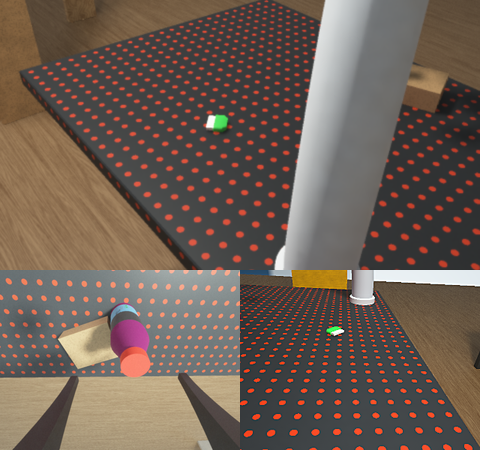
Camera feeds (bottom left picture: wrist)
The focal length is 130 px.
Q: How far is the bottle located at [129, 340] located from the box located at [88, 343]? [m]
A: 0.131
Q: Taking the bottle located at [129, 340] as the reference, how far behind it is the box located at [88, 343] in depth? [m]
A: 0.110
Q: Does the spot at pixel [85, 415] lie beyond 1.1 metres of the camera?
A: Yes.
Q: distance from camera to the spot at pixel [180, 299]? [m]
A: 0.255
